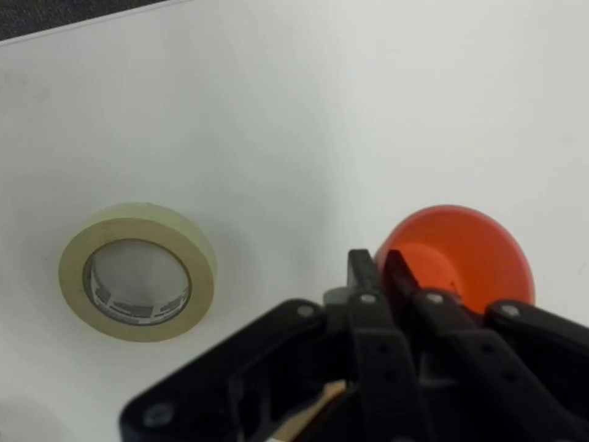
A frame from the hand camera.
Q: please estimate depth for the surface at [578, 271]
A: roughly 409mm
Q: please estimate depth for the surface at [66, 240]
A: roughly 352mm
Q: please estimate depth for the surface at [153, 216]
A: roughly 329mm
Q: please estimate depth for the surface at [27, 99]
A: roughly 300mm
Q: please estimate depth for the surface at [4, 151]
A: roughly 315mm
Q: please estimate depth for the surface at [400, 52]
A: roughly 305mm
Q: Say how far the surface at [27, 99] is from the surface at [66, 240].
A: roughly 110mm
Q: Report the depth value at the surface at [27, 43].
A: roughly 286mm
